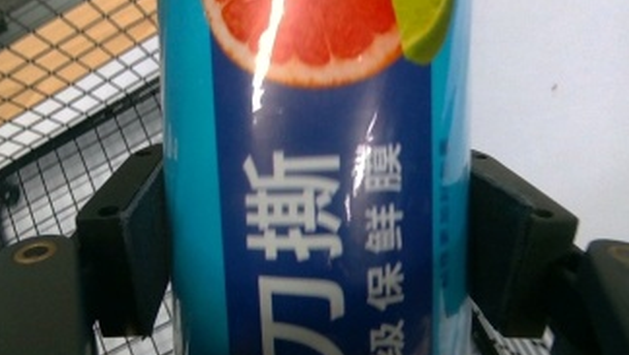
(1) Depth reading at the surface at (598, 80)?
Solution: 8.2 inches.
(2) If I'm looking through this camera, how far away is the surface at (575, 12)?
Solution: 8.4 inches.
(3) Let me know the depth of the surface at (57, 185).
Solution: 8.6 inches.
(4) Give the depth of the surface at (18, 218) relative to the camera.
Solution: 8.6 inches.
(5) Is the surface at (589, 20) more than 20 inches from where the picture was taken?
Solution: No.
